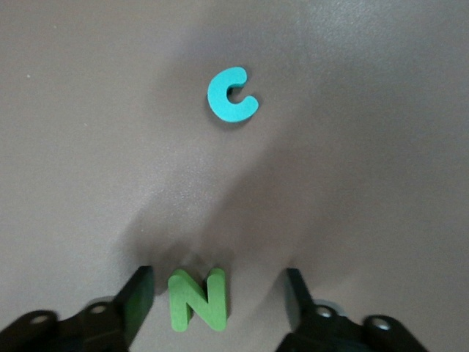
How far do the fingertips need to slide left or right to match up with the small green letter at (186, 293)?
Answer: 1.6 cm left.
